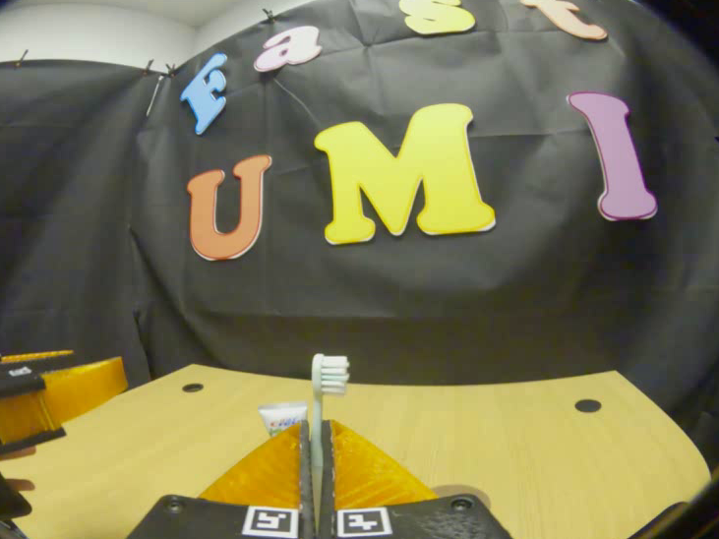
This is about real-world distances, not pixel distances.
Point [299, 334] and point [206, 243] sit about forty-two centimetres from each other.
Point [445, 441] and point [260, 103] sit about one hundred six centimetres from each other.
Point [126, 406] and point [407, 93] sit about one hundred ten centimetres from each other.
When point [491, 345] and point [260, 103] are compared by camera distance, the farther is point [260, 103].
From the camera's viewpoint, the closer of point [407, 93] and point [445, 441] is point [445, 441].
